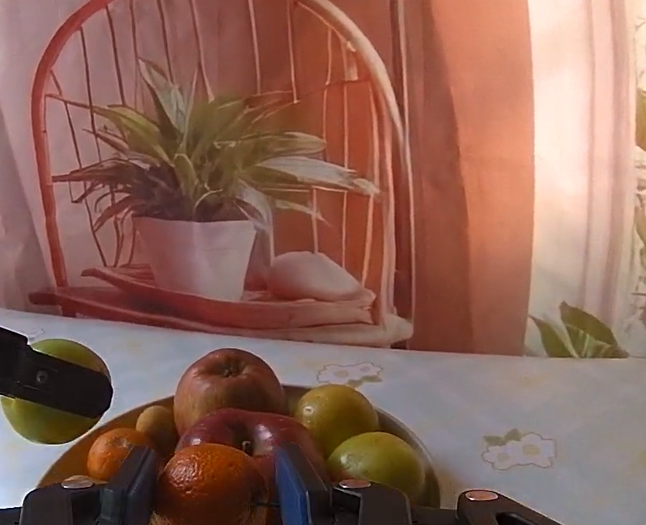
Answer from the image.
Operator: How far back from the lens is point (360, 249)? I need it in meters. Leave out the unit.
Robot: 0.527
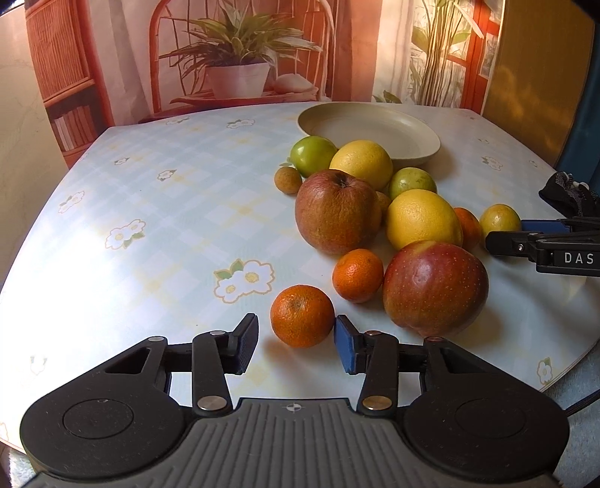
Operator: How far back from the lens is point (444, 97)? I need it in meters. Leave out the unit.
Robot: 0.605
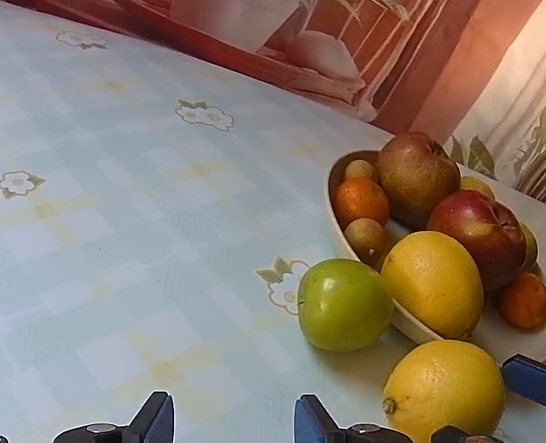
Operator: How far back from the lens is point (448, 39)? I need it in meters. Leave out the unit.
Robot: 0.566
